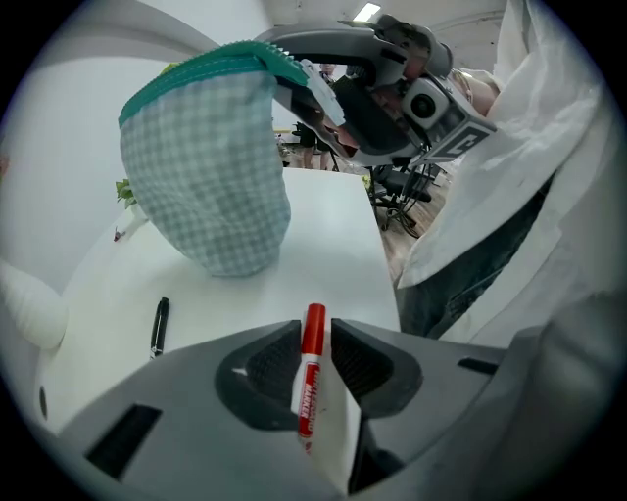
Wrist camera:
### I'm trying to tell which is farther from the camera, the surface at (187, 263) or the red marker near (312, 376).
surface at (187, 263)

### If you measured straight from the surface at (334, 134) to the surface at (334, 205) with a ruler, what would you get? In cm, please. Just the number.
13.8

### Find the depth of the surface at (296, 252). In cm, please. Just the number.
16.3

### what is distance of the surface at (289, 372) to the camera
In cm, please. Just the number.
8.2

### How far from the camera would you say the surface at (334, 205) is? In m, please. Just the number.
0.236

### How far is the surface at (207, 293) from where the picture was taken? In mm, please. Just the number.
122

